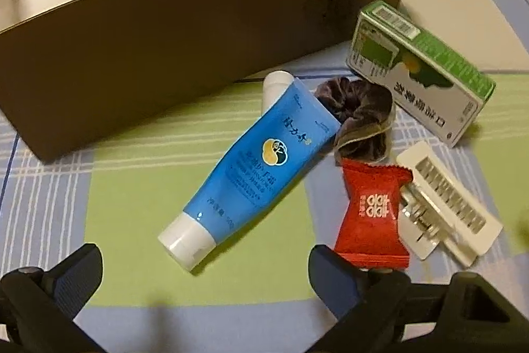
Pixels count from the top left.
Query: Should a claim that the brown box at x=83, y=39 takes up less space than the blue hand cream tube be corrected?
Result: yes
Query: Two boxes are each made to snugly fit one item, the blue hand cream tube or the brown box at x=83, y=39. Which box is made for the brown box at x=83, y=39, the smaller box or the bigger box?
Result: the bigger box
